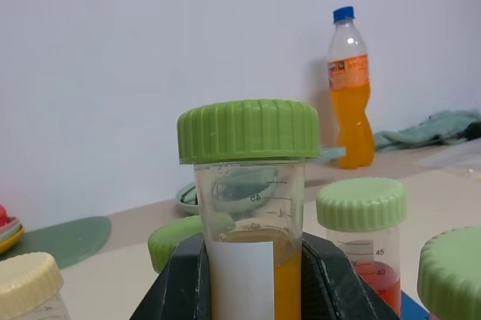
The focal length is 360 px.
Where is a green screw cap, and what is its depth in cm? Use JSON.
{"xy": [263, 129], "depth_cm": 7.0}
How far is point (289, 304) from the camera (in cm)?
8.0
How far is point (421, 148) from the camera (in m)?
0.640
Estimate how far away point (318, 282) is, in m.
0.072
